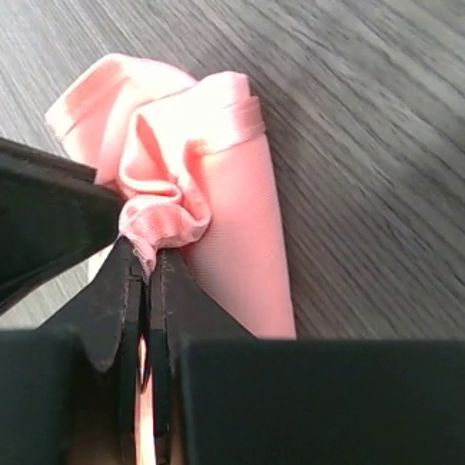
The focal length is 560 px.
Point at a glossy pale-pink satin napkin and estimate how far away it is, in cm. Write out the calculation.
Location: (166, 138)
Endpoints: (116, 54), (294, 323)
Apparent span = √((294 - 116)² + (323 - 54)²) = 323 px
Physical span ≈ 7.9 cm
Distance = focal length × physical span / apparent span = 560 × 7.9 / 323 = 13.7 cm
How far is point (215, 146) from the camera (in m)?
0.126
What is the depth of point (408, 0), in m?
0.104
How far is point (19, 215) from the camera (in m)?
0.129
